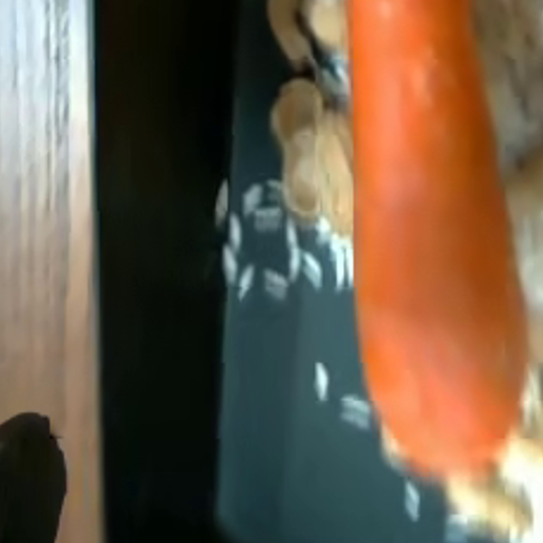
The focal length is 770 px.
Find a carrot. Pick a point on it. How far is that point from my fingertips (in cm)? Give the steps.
Where the fingertips would meet: pixel (349, 457), depth ≈ 9.5 cm
Carrot: pixel (435, 288), depth ≈ 13.1 cm
Ahead = object depth - fingertip depth = 13.1 - 9.5 = 3.6 cm
Right of the fingertips ≈ 1.4 cm
Down from the fingertips ≈ -1.6 cm
Distance = √(ahead² + right² + down²) = √(3.6² + 1.4² + (-1.6)²) = 4.2 cm
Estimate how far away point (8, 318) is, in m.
0.199
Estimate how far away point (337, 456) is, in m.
0.187
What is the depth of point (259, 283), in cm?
17.4
